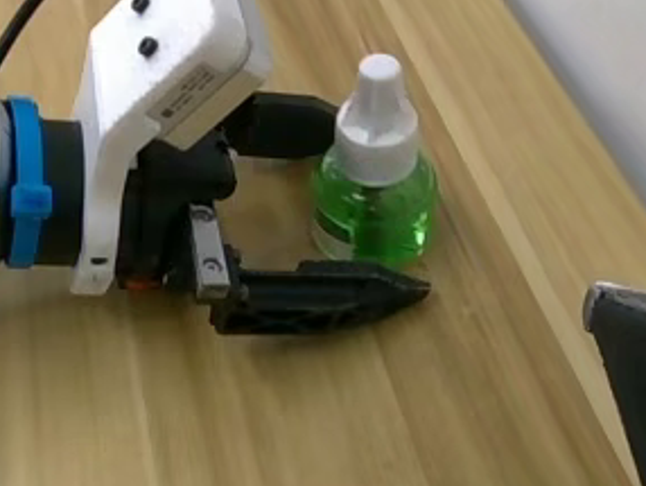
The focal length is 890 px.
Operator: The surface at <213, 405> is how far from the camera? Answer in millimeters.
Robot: 292
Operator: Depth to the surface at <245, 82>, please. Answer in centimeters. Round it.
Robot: 25
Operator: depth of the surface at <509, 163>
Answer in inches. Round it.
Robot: 14
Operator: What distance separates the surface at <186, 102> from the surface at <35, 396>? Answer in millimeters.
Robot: 117
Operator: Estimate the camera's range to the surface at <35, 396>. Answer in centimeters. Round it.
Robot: 29
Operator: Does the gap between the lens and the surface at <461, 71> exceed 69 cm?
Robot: no
